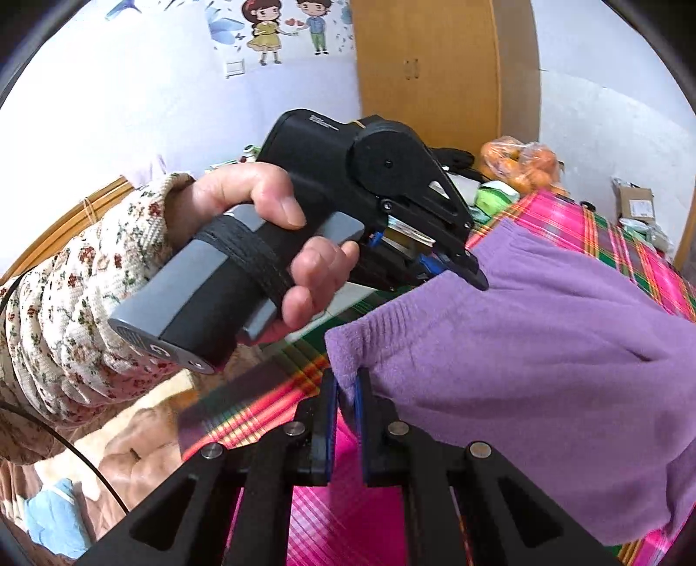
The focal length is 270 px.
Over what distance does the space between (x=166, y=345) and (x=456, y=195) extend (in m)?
0.162

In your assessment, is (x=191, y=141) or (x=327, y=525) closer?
(x=327, y=525)

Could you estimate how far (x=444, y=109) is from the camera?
2.707ft

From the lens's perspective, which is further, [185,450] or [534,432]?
[185,450]

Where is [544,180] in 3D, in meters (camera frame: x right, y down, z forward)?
(0.582, -0.366, 0.554)

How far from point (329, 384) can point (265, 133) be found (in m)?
1.297

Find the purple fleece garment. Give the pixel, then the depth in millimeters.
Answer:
(543, 348), 152 millimeters

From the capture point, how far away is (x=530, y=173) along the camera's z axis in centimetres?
56.8

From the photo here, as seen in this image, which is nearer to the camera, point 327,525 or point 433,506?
point 433,506

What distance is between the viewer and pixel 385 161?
11.9cm

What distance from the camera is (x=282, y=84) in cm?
91.4

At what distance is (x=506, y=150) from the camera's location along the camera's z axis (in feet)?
2.015

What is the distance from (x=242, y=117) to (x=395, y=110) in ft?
2.360

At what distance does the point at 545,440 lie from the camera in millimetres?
107

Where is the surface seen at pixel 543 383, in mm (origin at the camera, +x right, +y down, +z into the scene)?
(129, 51, 133)

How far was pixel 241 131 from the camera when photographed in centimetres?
95.8

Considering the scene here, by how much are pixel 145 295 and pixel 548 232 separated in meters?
0.447

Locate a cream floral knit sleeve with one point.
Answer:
(65, 304)

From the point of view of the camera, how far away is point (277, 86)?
91.1 centimetres
